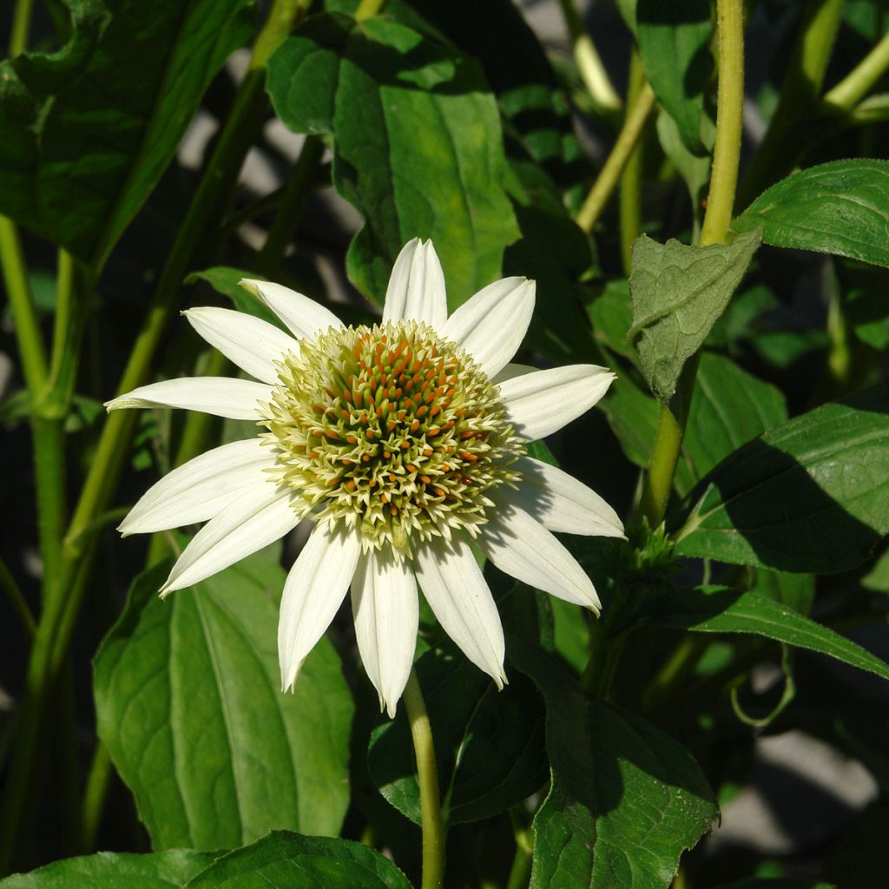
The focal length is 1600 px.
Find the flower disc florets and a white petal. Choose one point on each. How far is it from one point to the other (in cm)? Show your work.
Flower disc florets: at (391, 433), depth ≈ 23.8 cm
White petal: at (385, 623), depth ≈ 22.4 cm
Difference across the image ≈ 2.7 cm
Depth difference = 23.8 - 22.4 = 1.4 cm
Total distance = √(difference across the image² + depth difference²) = √(2.7² + 1.4²) = 3.0 cm
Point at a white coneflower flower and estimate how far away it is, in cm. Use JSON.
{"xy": [383, 464], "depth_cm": 23.8}
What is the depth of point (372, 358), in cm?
23.9
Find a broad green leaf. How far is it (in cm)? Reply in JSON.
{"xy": [401, 145], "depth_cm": 28.5}
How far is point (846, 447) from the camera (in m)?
0.251
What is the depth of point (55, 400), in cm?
30.4
